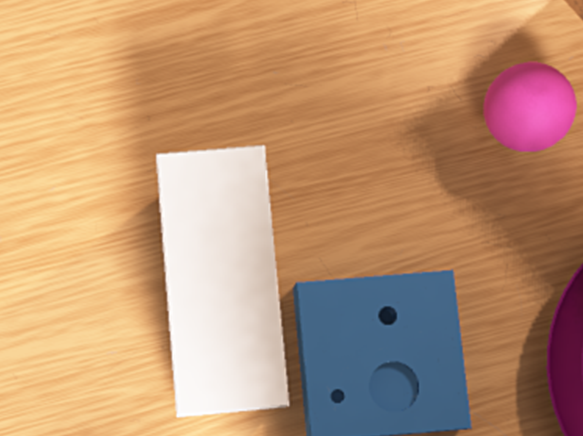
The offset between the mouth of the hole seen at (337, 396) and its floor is 0.005 meters.
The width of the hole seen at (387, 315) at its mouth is 0.008 meters.
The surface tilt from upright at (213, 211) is 90 degrees.
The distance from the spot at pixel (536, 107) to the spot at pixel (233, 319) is 0.165 meters.
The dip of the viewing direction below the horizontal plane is 78 degrees.
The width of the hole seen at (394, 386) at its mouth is 0.022 meters.
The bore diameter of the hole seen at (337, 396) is 0.006 meters.
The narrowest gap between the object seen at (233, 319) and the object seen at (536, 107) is 0.106 meters.
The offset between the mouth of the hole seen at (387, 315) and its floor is 0.012 meters.
